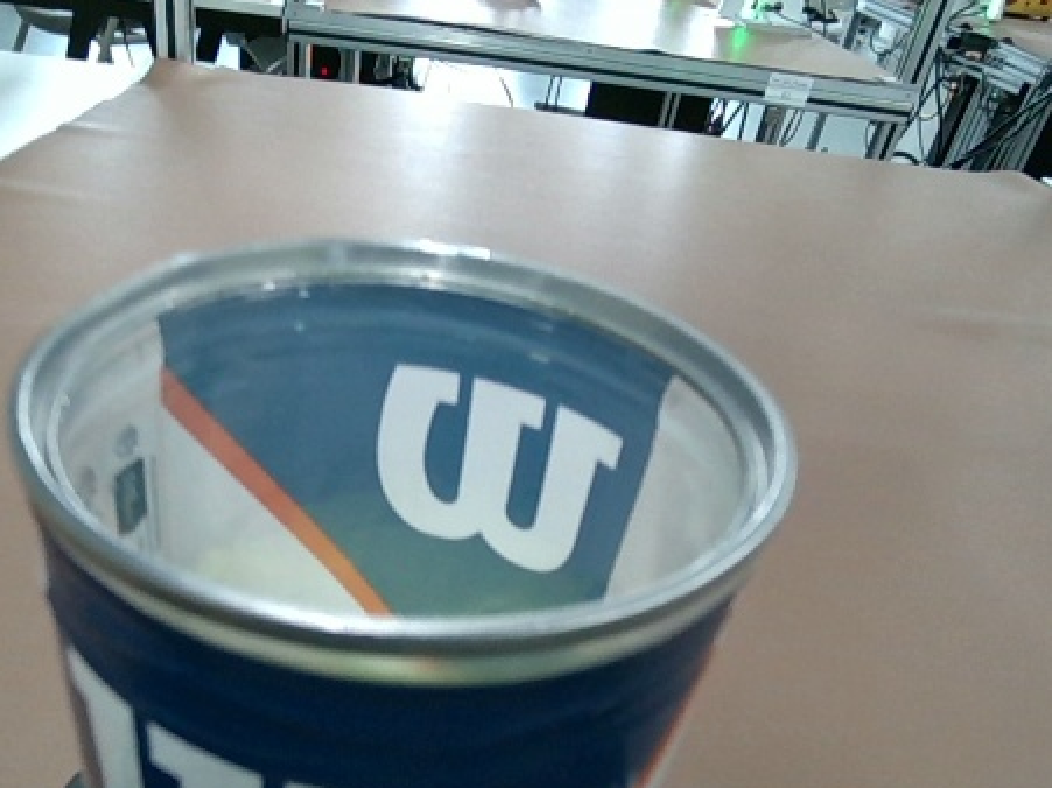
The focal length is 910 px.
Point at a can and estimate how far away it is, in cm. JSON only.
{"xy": [407, 521], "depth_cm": 16.2}
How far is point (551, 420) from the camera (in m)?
0.150
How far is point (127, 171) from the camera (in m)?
0.775
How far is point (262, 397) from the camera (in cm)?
14.8
